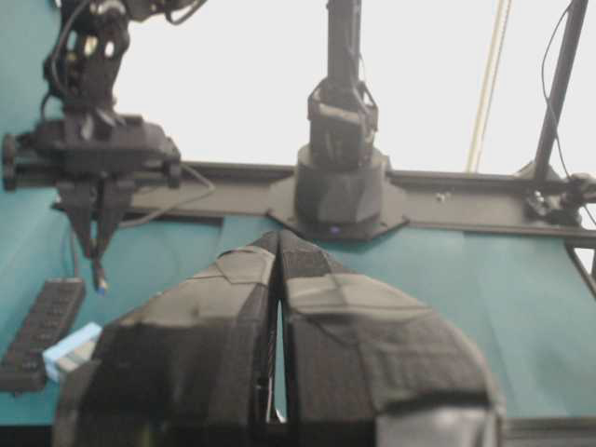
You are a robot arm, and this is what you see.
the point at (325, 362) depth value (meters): 0.071
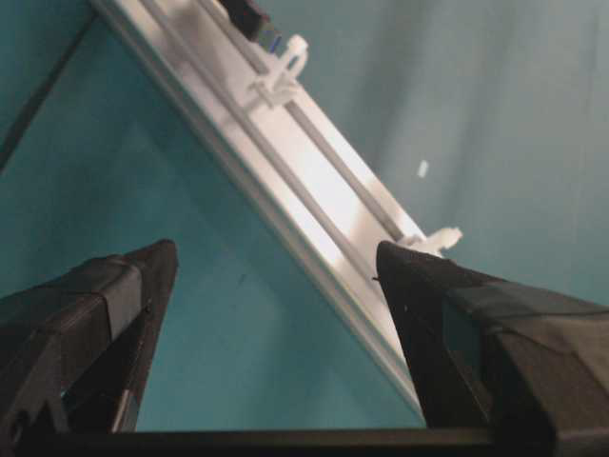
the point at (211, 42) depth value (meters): 0.342
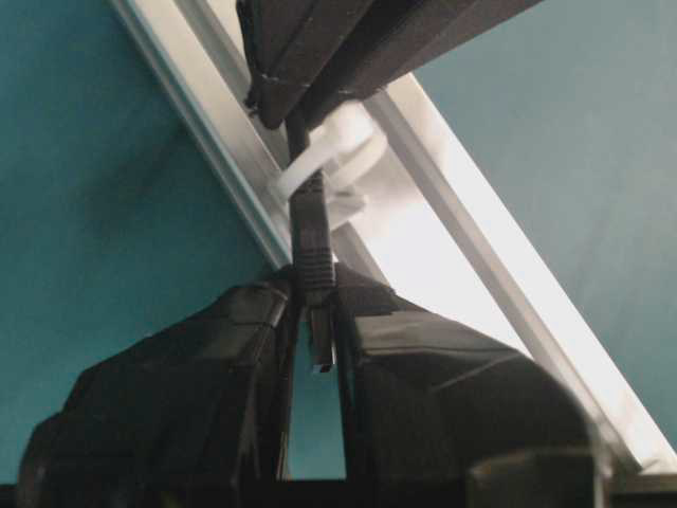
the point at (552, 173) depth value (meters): 0.202
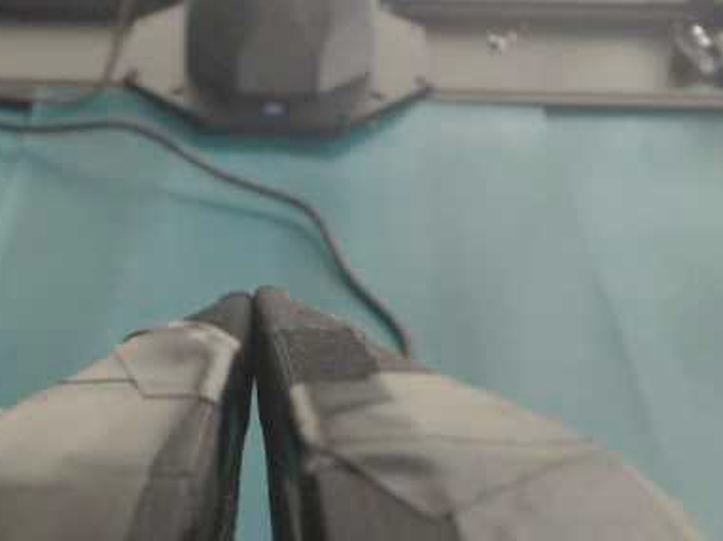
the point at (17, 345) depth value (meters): 0.572
